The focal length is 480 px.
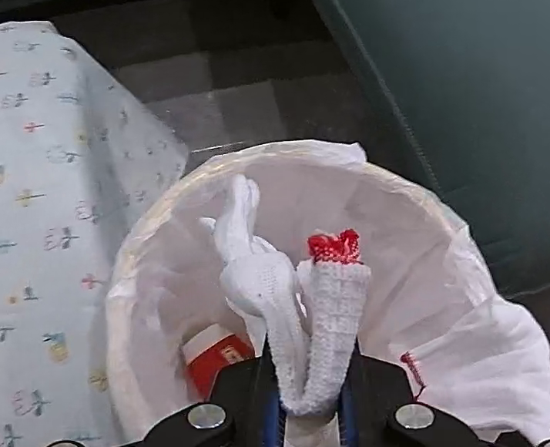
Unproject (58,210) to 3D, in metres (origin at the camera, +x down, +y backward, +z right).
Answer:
(-0.008, -0.301, -0.149)

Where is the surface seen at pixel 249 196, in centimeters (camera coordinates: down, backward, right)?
(-0.8, -14.4, -0.8)

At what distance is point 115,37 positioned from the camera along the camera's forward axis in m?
0.967

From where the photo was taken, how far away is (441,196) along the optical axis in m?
0.535

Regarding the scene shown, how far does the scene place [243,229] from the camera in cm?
13.7

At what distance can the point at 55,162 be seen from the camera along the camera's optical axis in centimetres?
31.7

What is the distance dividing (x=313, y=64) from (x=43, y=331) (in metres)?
0.896

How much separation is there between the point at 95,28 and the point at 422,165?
816 mm

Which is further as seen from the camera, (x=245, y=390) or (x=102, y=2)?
(x=102, y=2)

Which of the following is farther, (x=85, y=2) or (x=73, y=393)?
(x=85, y=2)

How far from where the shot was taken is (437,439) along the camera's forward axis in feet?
0.237

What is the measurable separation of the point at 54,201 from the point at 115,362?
0.132m

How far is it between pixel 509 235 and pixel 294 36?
0.766m

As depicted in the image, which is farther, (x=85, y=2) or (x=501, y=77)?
(x=85, y=2)

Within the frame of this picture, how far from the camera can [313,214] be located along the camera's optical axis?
1.225ft

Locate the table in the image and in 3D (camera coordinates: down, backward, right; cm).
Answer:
(16, 133), at (-6.7, -32.4, -20.1)

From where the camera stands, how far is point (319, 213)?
37.3 centimetres

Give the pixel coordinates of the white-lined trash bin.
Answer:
(451, 241)

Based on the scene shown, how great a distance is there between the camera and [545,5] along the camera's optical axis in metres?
0.600
